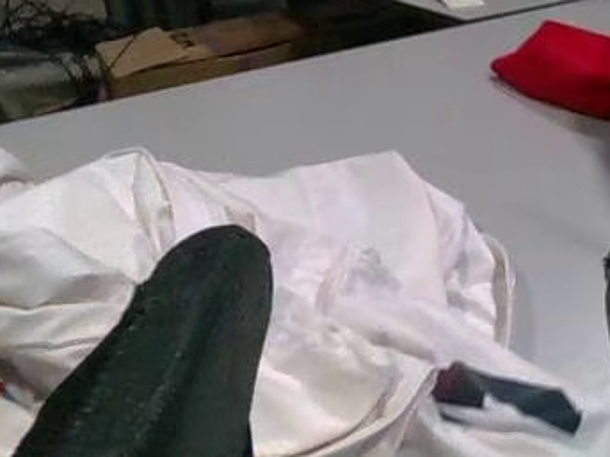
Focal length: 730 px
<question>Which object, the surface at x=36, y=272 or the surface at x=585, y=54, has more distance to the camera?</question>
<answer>the surface at x=585, y=54</answer>
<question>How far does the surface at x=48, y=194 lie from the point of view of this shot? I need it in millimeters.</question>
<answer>324mm</answer>
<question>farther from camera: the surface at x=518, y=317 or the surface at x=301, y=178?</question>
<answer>the surface at x=301, y=178</answer>
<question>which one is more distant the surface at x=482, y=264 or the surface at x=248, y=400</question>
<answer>the surface at x=482, y=264</answer>
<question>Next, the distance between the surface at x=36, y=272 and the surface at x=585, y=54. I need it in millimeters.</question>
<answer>466mm</answer>
